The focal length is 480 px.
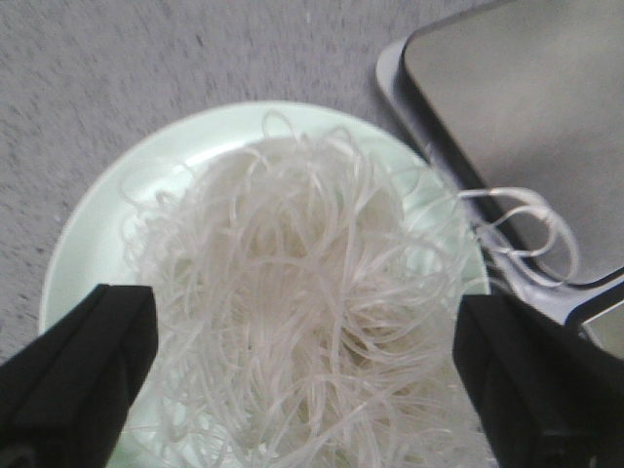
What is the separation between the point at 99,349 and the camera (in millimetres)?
83

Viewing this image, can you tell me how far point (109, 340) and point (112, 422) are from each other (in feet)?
0.045

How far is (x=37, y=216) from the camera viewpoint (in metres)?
0.232

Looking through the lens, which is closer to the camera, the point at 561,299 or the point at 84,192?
the point at 561,299

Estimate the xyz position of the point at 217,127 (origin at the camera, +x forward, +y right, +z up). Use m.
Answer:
(0.237, -0.047, 0.042)

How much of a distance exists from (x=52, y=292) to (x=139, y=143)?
75 mm

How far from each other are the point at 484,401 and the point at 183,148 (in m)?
0.185

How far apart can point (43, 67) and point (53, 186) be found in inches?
2.93

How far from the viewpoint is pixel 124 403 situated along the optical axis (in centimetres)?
8.8

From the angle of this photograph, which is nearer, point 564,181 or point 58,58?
point 564,181

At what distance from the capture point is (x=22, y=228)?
0.754 feet

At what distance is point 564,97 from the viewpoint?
0.739 ft

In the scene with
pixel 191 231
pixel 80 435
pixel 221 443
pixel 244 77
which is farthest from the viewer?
pixel 244 77

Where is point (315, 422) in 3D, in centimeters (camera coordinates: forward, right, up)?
(17.3, 0.1, -7.6)

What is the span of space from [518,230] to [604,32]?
122 mm

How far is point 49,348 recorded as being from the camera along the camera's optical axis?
8.2 centimetres

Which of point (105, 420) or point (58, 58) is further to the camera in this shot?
point (58, 58)

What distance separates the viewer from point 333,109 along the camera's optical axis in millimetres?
260

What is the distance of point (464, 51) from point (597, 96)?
6.5 centimetres

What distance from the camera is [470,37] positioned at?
237 millimetres

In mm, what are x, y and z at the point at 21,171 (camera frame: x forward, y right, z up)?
(241, -145, 21)

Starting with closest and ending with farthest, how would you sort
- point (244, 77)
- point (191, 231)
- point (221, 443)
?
1. point (221, 443)
2. point (191, 231)
3. point (244, 77)

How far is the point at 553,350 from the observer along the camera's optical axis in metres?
0.082
